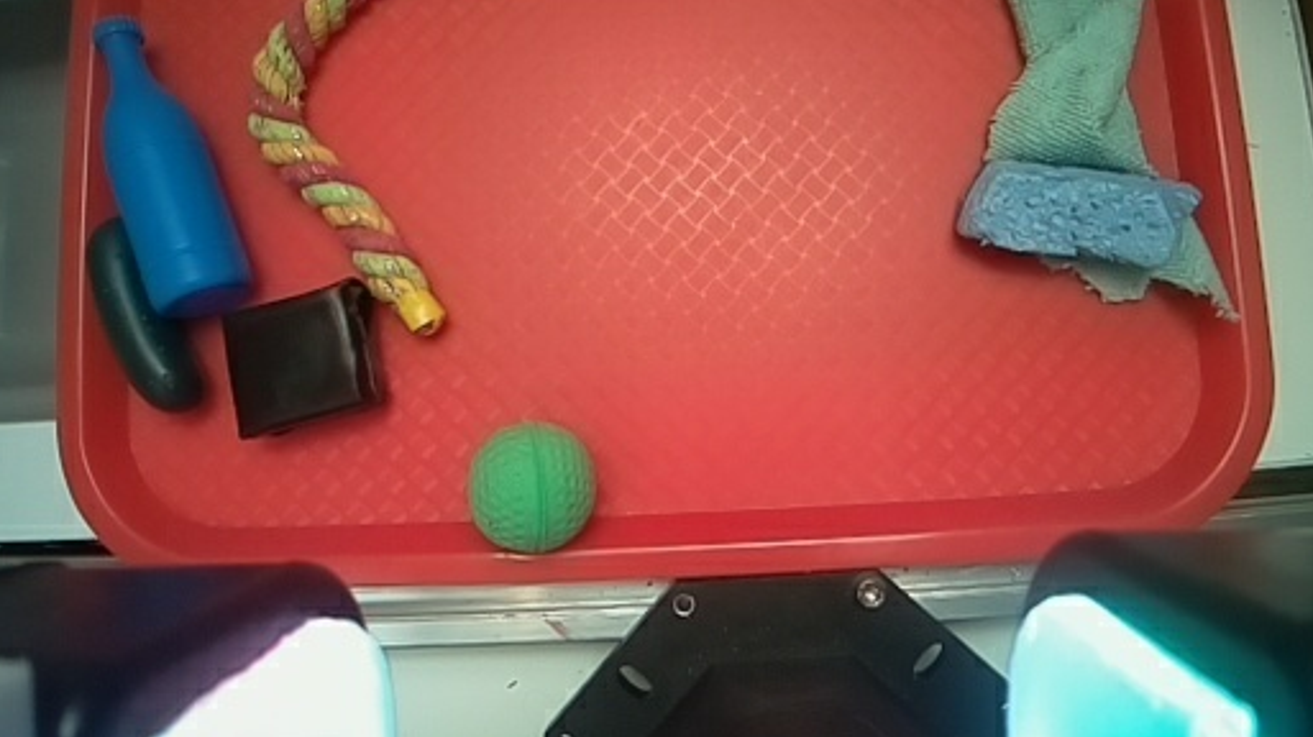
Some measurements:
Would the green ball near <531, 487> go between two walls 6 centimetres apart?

yep

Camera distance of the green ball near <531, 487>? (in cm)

27.3 centimetres

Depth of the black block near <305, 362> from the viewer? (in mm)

294 millimetres

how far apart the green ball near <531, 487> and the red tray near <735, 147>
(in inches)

5.6 inches

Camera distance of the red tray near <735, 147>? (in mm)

315 millimetres

